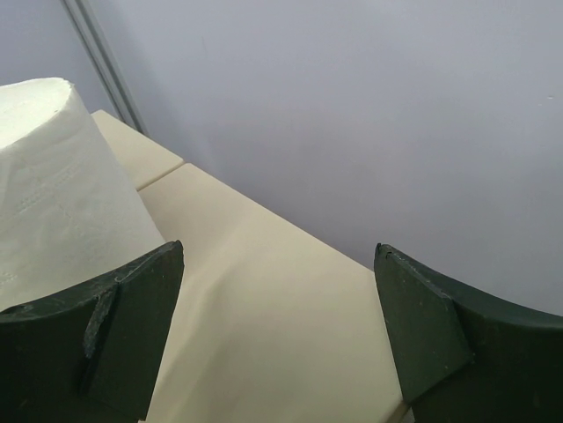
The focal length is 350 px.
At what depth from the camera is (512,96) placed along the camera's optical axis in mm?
254

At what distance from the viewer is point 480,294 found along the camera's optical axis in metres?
0.090

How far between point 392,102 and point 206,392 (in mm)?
285

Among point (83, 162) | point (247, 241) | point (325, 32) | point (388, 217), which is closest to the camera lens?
point (83, 162)

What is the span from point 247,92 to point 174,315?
0.335 m

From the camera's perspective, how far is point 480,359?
0.225 ft

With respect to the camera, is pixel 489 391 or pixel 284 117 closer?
pixel 489 391

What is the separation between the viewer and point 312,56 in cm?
34.1

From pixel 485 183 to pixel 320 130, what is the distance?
0.581 feet

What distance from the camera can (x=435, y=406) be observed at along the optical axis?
0.295 feet

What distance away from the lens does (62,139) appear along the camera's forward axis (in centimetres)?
13.2

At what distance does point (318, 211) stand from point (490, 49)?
28.5 centimetres

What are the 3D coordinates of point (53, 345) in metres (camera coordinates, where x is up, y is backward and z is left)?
(-0.026, -0.067, 0.045)

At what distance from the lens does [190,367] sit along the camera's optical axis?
139mm

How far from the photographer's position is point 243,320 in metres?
0.151

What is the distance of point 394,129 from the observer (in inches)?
13.15

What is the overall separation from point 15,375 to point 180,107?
0.539 m

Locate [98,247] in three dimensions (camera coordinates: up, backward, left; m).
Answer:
(-0.017, -0.157, 0.085)

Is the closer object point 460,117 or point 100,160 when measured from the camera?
point 100,160

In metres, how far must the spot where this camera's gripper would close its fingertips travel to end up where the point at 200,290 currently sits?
0.048

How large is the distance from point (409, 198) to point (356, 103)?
0.117 m

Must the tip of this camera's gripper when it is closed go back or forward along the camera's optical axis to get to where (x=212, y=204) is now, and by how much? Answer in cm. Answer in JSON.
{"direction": "forward", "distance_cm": 7.7}

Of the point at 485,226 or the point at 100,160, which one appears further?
the point at 485,226

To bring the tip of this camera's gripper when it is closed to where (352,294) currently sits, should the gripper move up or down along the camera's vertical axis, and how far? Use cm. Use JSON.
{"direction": "down", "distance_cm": 1.8}

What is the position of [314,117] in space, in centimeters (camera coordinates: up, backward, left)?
(10.5, -38.8, -3.6)

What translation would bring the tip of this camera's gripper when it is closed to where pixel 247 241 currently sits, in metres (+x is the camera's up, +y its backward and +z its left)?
(0.001, -0.041, 0.017)

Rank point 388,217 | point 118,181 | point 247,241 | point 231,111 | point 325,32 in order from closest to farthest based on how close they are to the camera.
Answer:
point 118,181 < point 247,241 < point 325,32 < point 388,217 < point 231,111
